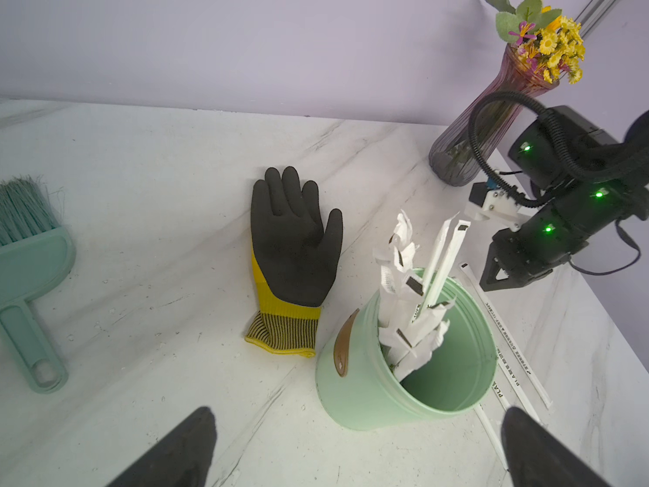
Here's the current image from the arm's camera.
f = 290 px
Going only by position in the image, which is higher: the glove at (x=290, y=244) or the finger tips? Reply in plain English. The glove at (x=290, y=244) is higher in the image.
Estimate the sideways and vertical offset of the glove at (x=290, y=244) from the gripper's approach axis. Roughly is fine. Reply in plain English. The alignment correction needed for the glove at (x=290, y=244) in the gripper's frame is 0.09 meters to the left and 0.06 meters down.
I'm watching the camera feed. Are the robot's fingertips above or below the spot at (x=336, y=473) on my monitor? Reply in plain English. The robot's fingertips appear above the spot at (x=336, y=473) in the 2D image.
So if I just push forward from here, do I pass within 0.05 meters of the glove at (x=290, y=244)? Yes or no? No.
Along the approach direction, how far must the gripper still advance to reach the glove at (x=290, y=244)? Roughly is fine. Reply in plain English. Projected onto the approach axis, the distance from the fingertips to the glove at (x=290, y=244) comes to 0.27 meters.
